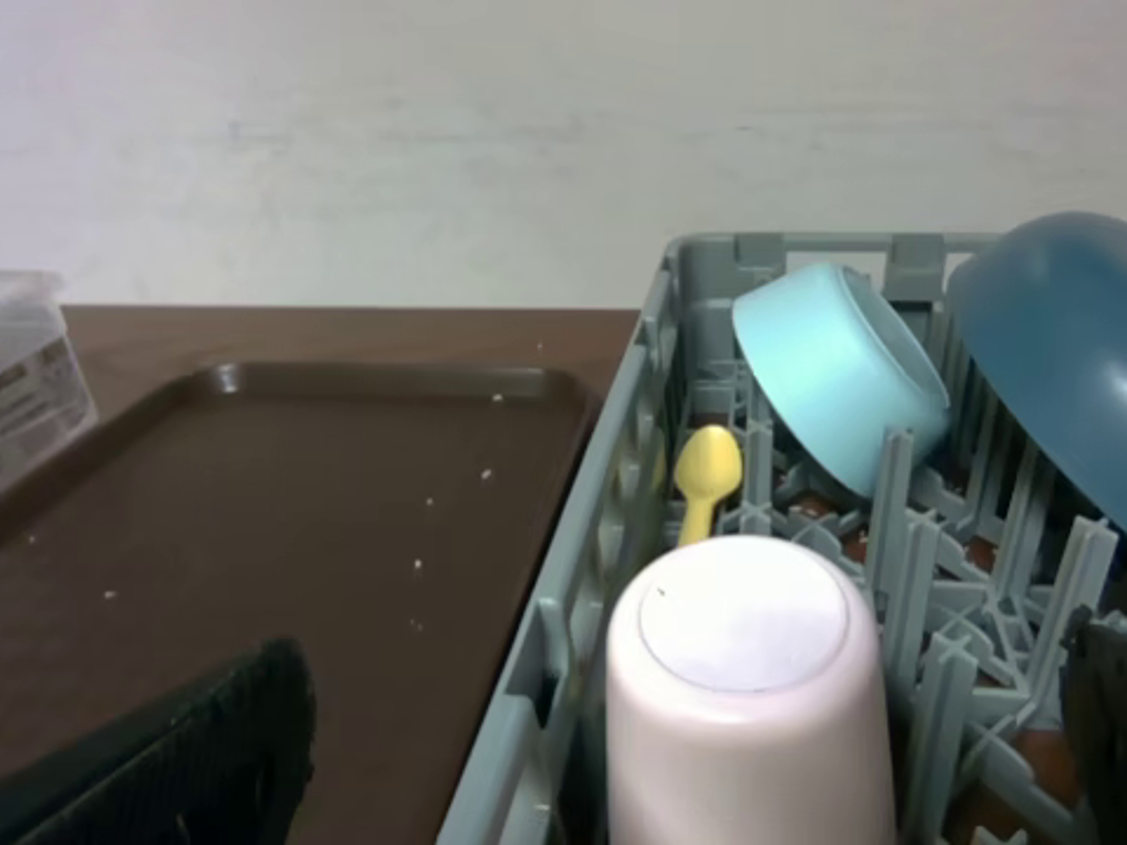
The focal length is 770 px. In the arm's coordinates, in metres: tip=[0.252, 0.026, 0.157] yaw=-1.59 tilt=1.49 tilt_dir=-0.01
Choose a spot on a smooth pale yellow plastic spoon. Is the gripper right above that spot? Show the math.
Smooth pale yellow plastic spoon: pixel (707, 472)
Where the gripper would land: below the picture
Error right in the picture ~ 0.007 m
Error up in the picture ~ 0.245 m
Picture right, in the arm's axes = (cos(yaw), sin(yaw)) = (cos(-1.59), sin(-1.59)) = (-0.019, -1.000)
Picture up, in the arm's axes = (-sin(yaw), cos(yaw)) = (1.000, -0.019)
Move = error right * picture right + error up * picture up = 0.007 * (-0.019, -1.000) + 0.245 * (1.000, -0.019) = (0.245, -0.012) m
Goal = tip + move = (0.252, 0.026) + (0.245, -0.012) = (0.497, 0.014) m
Length of the move = sqrt(0.245**2 + (-0.012)**2) = 0.245 m
Lined up (within 0.02 m)? 0.245 >= 0.02, so no
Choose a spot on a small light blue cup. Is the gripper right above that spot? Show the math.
Small light blue cup: pixel (832, 350)
Where the gripper would land: below the picture
Error right in the picture ~ 0.061 m
Error up in the picture ~ 0.224 m
Picture right, in the arm's axes = (cos(yaw), sin(yaw)) = (cos(-1.59), sin(-1.59)) = (-0.019, -1.000)
Picture up, in the arm's axes = (-sin(yaw), cos(yaw)) = (1.000, -0.019)
Move = error right * picture right + error up * picture up = 0.061 * (-0.019, -1.000) + 0.224 * (1.000, -0.019) = (0.223, -0.065) m
Goal = tip + move = (0.252, 0.026) + (0.223, -0.065) = (0.475, -0.039) m
Length of the move = sqrt(0.223**2 + (-0.065)**2) = 0.232 m
Lined up (within 0.02 m)? 0.232 >= 0.02, so no
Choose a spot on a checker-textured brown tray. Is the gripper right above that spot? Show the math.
Checker-textured brown tray: pixel (311, 503)
Where the gripper would land: below the picture
Error right in the picture ~ -0.206 m
Error up in the picture ~ 0.267 m
Picture right, in the arm's axes = (cos(yaw), sin(yaw)) = (cos(-1.59), sin(-1.59)) = (-0.019, -1.000)
Picture up, in the arm's axes = (-sin(yaw), cos(yaw)) = (1.000, -0.019)
Move = error right * picture right + error up * picture up = -0.206 * (-0.019, -1.000) + 0.267 * (1.000, -0.019) = (0.271, 0.201) m
Goal = tip + move = (0.252, 0.026) + (0.271, 0.201) = (0.523, 0.227) m
Length of the move = sqrt(0.271**2 + 0.201**2) = 0.337 m
Lined up (within 0.02 m)? 0.337 >= 0.02, so no
